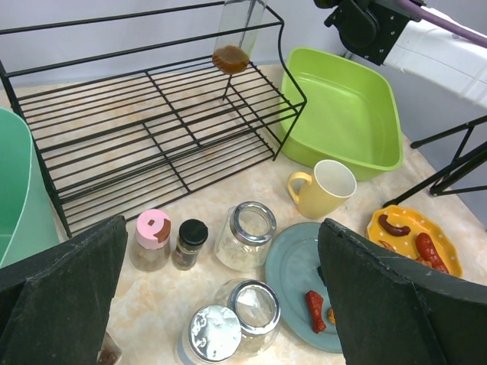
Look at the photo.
Actual length of the small jar @ x=246, y=236, please. Reply in plain English.
Answer:
Estimated 0.113 meters.
need distance the small jar @ x=246, y=236 to the shiny-lidded cylindrical jar @ x=246, y=294
Reply in plain English.
Answer:
About 0.081 meters.
How much jaw opening does the small jar @ x=246, y=236 require? Reply in plain English.
Answer:
Around 0.072 meters across.
